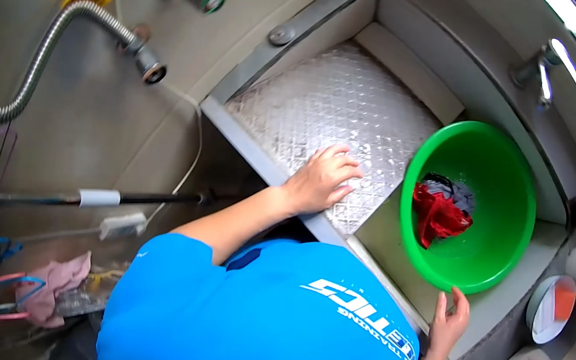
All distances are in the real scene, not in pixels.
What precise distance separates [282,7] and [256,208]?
37.4cm

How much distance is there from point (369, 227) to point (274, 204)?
1.159 feet

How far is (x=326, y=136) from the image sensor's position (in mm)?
502

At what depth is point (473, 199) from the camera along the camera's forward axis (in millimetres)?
562

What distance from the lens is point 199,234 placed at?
1.151ft

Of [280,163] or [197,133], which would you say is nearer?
[280,163]

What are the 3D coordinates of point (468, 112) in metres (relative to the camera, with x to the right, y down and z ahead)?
(0.462, -0.179, 0.548)

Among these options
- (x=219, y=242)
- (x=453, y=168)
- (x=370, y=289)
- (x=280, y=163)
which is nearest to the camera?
(x=370, y=289)

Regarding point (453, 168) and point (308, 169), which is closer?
point (308, 169)

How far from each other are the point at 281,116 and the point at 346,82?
0.184 m

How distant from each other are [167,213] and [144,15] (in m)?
0.641

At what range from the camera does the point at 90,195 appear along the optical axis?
33.8 cm

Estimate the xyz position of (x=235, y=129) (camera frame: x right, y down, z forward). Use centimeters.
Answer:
(-9.7, -9.3, 47.8)

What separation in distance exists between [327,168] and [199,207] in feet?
1.704

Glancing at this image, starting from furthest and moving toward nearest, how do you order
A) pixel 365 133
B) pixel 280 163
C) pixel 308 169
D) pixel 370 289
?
pixel 365 133 → pixel 280 163 → pixel 308 169 → pixel 370 289

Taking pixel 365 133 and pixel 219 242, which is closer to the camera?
pixel 219 242

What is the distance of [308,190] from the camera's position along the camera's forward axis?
39.2cm

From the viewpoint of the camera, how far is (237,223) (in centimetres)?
37.1

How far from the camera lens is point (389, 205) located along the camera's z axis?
63.3 centimetres

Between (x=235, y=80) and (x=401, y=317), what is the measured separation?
48.9 centimetres

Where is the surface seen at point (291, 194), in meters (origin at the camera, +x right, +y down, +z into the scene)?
(0.006, 0.022, 0.396)

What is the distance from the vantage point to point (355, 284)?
0.883 ft

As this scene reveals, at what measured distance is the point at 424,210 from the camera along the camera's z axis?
1.831 feet
